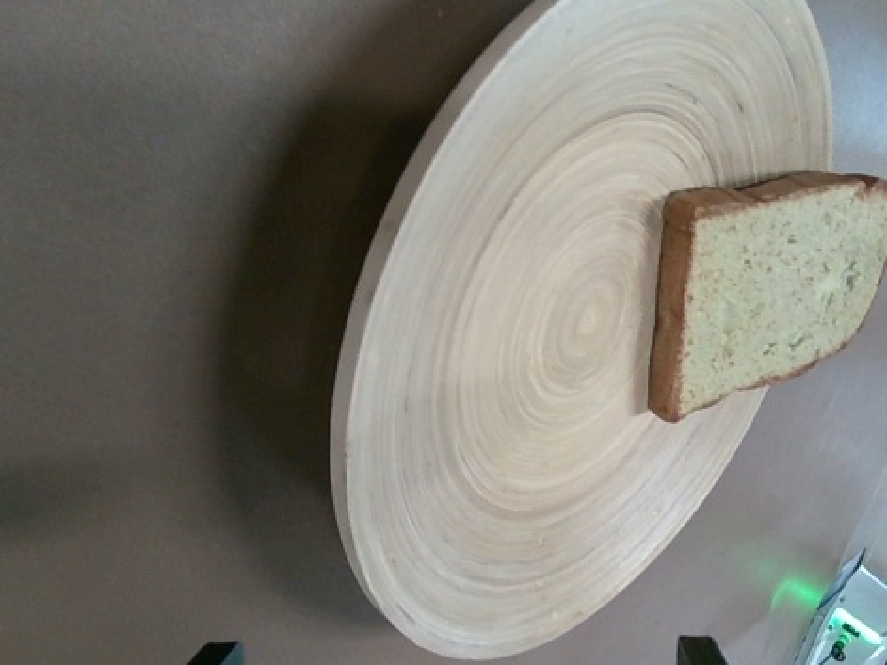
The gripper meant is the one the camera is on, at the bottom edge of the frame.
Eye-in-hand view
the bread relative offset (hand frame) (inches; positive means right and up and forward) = 5.5, 3.4, 8.1
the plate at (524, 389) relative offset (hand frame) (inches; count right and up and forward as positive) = 0.6, 1.8, 5.9
